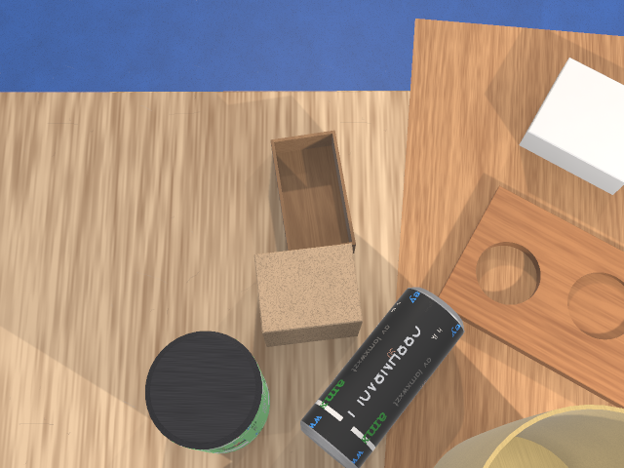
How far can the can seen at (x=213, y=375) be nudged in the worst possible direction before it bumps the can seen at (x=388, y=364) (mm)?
25 mm.
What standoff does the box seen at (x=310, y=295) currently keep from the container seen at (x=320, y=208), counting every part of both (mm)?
7 mm.
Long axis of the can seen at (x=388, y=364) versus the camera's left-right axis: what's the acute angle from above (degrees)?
51°.
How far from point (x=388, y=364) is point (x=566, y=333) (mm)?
149 mm.
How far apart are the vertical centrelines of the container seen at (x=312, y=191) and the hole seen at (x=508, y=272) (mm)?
164 mm.
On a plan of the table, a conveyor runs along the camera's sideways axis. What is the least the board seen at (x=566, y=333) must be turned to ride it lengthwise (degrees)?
30°.
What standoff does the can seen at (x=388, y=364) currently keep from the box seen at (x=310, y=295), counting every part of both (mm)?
8 mm.
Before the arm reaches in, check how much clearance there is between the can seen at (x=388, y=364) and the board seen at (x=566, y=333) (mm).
6 mm.
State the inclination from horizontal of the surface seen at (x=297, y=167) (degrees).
0°.
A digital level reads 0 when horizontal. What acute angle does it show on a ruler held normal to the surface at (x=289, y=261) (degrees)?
90°.
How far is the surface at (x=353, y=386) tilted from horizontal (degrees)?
27°.
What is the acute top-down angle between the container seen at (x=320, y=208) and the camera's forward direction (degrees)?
9°.
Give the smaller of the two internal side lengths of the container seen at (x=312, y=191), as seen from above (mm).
47 mm.
